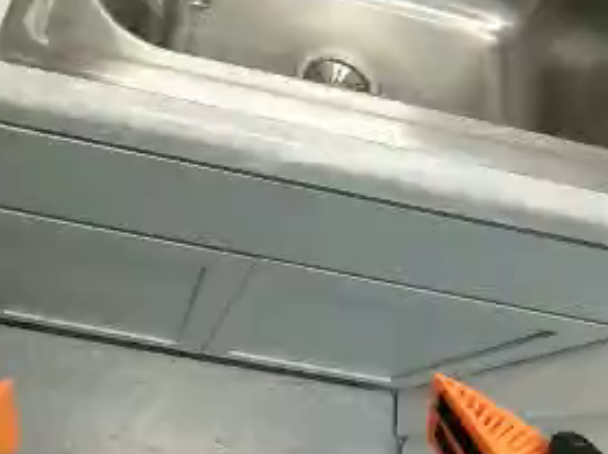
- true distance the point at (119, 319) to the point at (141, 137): 610 mm
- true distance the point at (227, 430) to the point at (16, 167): 829 mm
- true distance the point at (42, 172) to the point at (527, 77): 627 mm
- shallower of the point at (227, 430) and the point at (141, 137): the point at (141, 137)
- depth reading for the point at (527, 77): 762 mm
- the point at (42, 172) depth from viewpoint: 430 mm
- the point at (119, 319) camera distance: 899 mm
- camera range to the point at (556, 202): 439 mm
